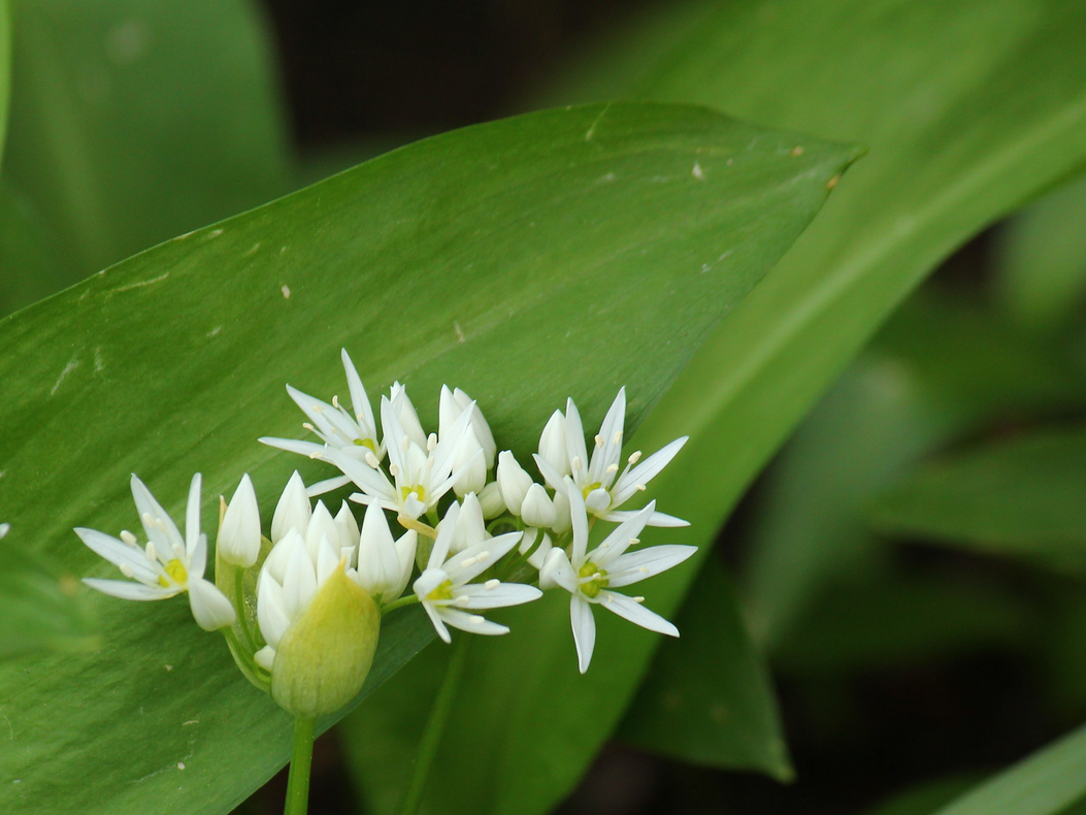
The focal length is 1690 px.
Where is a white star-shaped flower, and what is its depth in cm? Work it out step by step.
Position in the image: (607, 574)
Edges: (589, 666), (634, 512)
Apparent span = √((634 − 589)² + (666 − 512)²) = 160 px
Physical span ≈ 1.7 cm
Distance from the camera = focal length × physical span ÷ apparent span = 1690 × 1.7 ÷ 160 = 18.0 cm
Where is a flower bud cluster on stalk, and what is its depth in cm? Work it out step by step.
Position in the image: (432, 552)
Edges: (87, 582), (683, 522)
Apparent span = √((683 − 87)² + (582 − 522)²) = 599 px
Physical span ≈ 6.3 cm
Distance from the camera = focal length × physical span ÷ apparent span = 1690 × 6.3 ÷ 599 = 17.8 cm
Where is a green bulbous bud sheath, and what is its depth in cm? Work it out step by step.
Position in the image: (327, 649)
Edges: (295, 714), (357, 582)
Apparent span = √((357 − 295)² + (714 − 582)²) = 146 px
Physical span ≈ 1.4 cm
Distance from the camera = focal length × physical span ÷ apparent span = 1690 × 1.4 ÷ 146 = 16.2 cm
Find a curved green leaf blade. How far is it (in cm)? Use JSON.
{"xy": [200, 398], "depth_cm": 19.3}
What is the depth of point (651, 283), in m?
0.197
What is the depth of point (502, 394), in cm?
19.6
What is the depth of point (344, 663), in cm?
16.8
